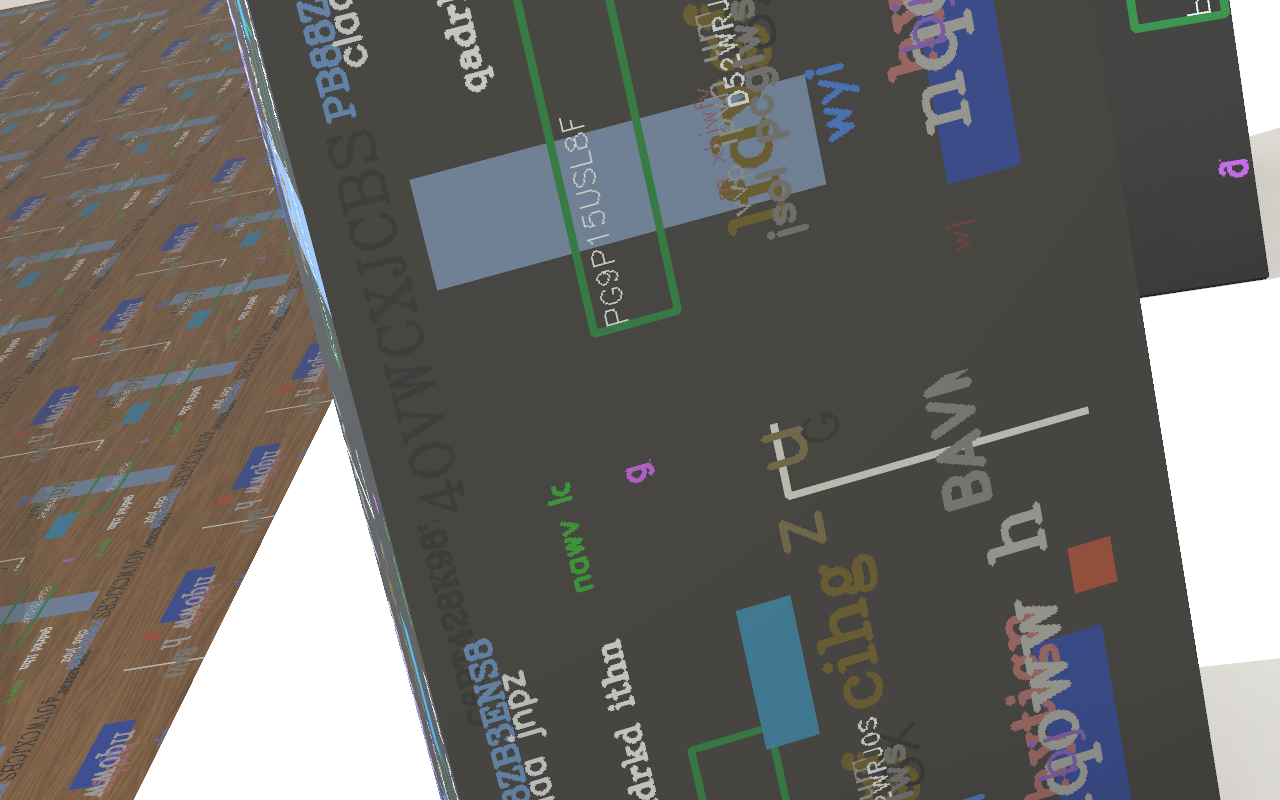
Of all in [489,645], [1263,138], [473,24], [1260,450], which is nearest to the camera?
[473,24]

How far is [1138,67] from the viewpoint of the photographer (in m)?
0.573

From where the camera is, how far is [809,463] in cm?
35.3

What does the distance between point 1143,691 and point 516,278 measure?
102mm

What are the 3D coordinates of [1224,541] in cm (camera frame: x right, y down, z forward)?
(9.7, 2.3, 47.7)

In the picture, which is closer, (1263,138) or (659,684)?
(659,684)

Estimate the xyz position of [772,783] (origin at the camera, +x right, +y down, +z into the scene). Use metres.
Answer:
(0.017, 0.049, 0.365)

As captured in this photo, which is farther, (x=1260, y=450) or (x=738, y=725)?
(x=1260, y=450)

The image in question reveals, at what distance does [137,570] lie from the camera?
2528 mm

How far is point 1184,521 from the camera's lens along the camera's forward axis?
0.488m

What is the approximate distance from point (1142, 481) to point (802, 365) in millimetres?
49

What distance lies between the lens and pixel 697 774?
1.188ft

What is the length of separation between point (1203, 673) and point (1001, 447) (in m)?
0.095

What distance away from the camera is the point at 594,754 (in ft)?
1.175

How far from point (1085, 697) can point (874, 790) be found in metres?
0.030

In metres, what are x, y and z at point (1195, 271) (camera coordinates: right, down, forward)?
(0.114, -0.026, 0.588)

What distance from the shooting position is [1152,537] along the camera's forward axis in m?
0.366

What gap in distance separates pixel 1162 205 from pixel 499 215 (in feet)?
0.912

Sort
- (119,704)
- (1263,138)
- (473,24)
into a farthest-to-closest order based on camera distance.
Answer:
(119,704) → (1263,138) → (473,24)

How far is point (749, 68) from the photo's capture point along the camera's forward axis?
33.6 centimetres

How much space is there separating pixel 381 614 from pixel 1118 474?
0.196 metres

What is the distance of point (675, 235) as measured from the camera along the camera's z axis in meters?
0.340

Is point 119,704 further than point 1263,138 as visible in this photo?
Yes
